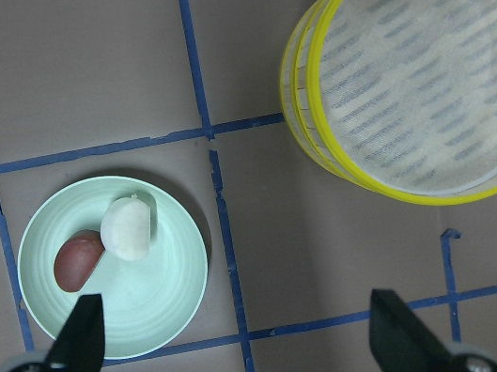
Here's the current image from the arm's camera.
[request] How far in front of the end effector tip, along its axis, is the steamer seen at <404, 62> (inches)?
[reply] about 9.2 in
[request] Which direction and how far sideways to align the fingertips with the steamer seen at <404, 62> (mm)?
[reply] right: 164 mm
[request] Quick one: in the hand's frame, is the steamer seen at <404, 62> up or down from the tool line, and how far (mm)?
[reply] up: 107 mm
